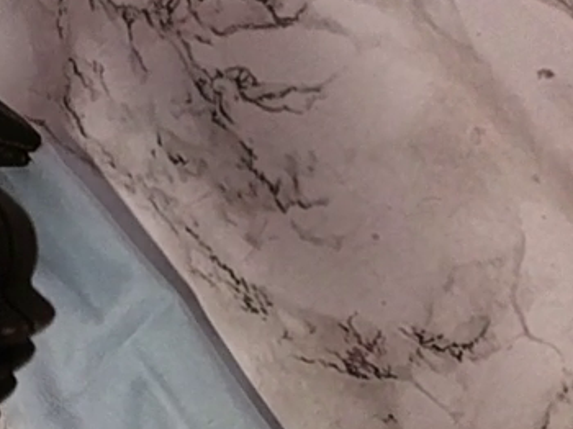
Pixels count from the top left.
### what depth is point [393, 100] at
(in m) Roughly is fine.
0.15

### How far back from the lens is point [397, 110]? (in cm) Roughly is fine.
15

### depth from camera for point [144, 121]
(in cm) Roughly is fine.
16

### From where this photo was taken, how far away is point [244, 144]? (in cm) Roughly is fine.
15

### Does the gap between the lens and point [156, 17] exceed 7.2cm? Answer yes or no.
Yes.

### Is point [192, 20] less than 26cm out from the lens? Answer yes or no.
Yes.

